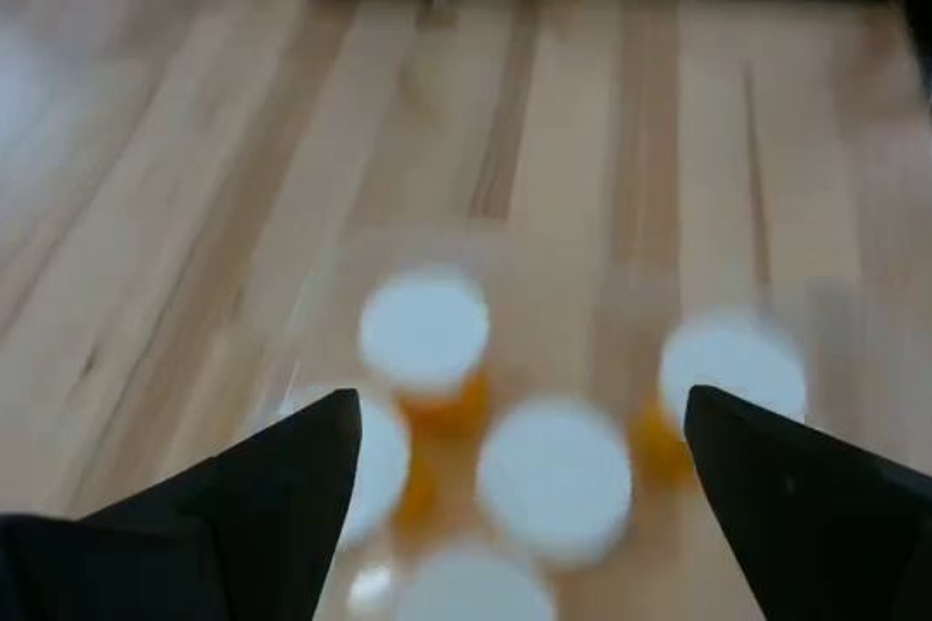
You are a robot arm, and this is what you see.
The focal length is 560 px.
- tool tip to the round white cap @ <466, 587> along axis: 20 millimetres
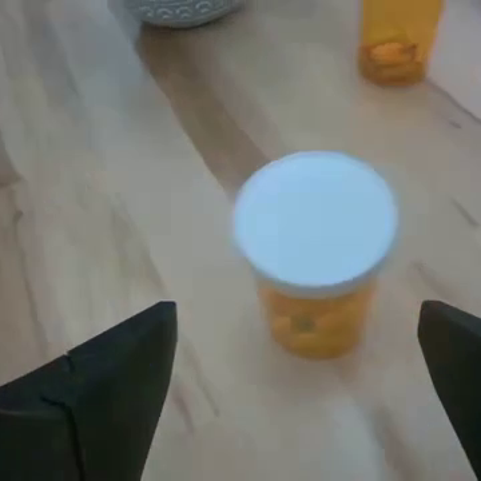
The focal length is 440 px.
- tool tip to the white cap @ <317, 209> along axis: 17 millimetres
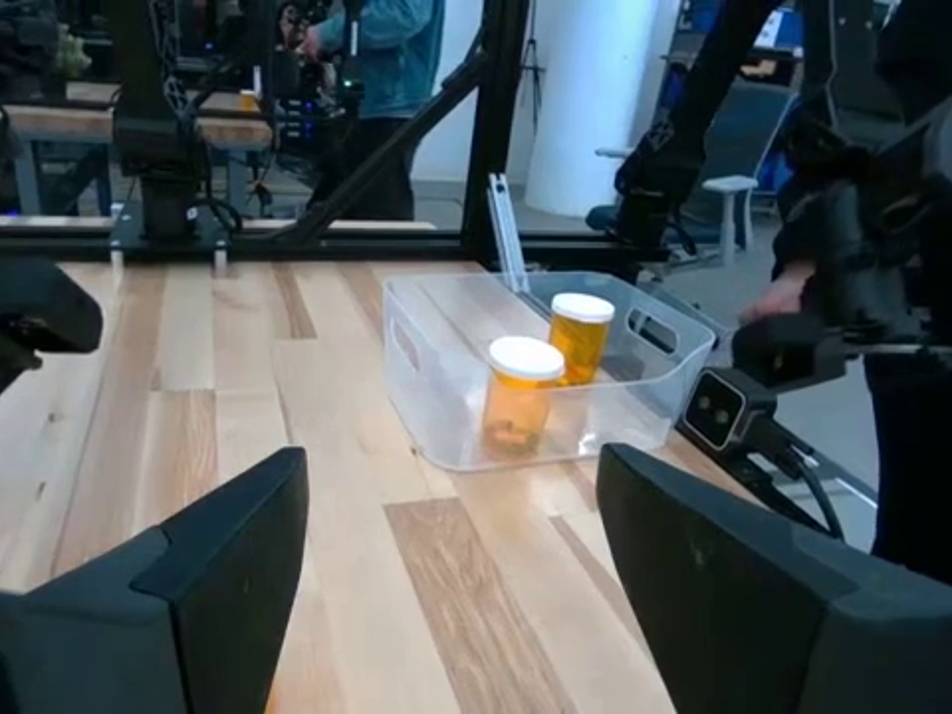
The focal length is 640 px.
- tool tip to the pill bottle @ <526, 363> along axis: 267 millimetres
